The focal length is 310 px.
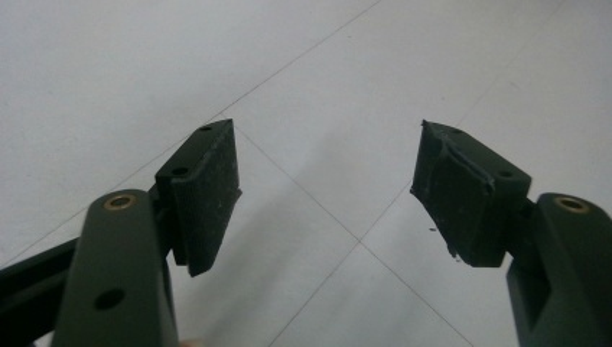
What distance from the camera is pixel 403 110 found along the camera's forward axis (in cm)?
17.3

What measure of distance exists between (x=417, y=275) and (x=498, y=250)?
0.061m

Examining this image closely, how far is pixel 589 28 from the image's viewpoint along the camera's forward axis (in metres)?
0.226

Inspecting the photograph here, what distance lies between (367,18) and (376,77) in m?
0.050

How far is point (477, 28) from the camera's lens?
0.211m

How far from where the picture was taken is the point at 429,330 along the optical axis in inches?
5.01

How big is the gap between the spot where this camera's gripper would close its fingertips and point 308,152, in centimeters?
4.8

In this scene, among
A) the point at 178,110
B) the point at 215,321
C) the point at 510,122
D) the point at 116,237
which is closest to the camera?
the point at 116,237

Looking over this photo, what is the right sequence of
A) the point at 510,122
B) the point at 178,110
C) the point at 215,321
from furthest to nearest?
1. the point at 510,122
2. the point at 178,110
3. the point at 215,321

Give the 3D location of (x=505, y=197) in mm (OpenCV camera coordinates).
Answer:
(47, 6, 74)

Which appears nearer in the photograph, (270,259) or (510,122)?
(270,259)

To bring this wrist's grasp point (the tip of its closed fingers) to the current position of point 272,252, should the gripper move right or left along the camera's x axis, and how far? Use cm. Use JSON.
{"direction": "left", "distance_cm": 1.9}

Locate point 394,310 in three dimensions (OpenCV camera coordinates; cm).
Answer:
(3.7, 5.6, 12.9)

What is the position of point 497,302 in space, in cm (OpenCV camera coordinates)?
(8.3, 5.6, 13.5)

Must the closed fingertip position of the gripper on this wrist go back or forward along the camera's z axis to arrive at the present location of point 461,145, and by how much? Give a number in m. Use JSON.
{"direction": "back", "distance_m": 0.019}

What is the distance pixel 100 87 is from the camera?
157 mm

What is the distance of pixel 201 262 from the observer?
8.6 centimetres

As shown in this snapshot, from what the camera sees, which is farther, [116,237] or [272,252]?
[272,252]

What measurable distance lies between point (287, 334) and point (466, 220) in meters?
0.080

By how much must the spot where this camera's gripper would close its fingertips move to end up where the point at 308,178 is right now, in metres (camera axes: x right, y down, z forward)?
(-0.004, 0.007, 0.042)

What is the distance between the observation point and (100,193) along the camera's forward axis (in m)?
0.135

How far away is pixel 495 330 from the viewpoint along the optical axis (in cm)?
13.0

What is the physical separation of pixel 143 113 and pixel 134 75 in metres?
0.025

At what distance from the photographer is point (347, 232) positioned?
14.1 cm

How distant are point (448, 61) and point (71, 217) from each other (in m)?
0.215

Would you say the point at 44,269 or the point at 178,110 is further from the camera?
the point at 178,110

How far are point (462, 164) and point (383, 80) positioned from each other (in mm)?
111
